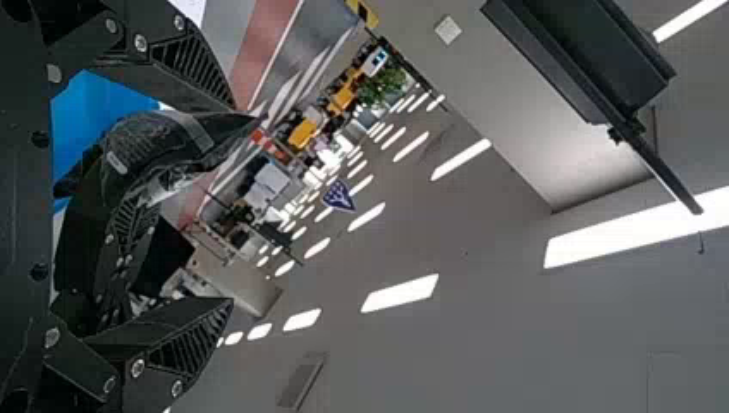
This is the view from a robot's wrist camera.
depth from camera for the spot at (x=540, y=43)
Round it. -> Looks like 140 centimeters.
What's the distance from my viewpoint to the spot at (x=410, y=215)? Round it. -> I'd estimate 492 centimeters.
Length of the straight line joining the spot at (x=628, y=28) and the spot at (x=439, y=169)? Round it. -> Estimated: 401 centimeters.
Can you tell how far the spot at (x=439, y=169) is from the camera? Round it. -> Its depth is about 536 centimeters.
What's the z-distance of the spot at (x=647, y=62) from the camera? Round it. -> The spot at (x=647, y=62) sits about 138 centimeters away.
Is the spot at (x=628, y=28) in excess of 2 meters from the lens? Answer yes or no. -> no
